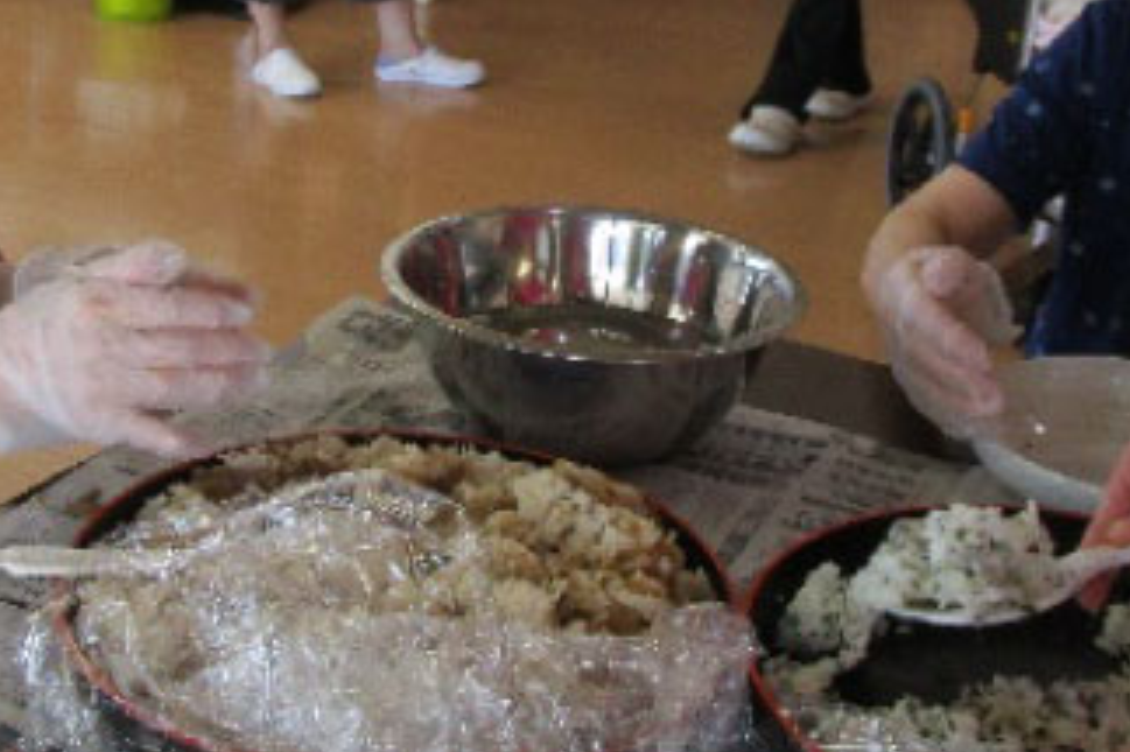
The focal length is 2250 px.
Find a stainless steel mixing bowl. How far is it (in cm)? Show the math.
Location: (589, 323)
Endpoints: (393, 299), (778, 337)
Span in the image = sqrt((778 - 393)^2 + (337 - 299)^2) = 387 px
True span ≈ 27.0 cm
Depth = focal length * true span / span in the image = 2250 * 27.0 / 387 = 157.0 cm
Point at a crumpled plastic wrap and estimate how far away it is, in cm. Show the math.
Location: (411, 673)
Endpoints: (33, 631), (739, 715)
Span in the image = sqrt((739 - 33)^2 + (715 - 631)^2) = 711 px
True span ≈ 34.4 cm
Depth = focal length * true span / span in the image = 2250 * 34.4 / 711 = 108.9 cm
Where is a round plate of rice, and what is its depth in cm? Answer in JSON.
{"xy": [998, 694], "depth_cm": 116.8}
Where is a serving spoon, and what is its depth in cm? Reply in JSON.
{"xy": [1044, 582], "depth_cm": 121.3}
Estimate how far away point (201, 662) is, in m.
1.108
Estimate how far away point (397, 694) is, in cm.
107.0
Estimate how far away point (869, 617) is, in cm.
120.0
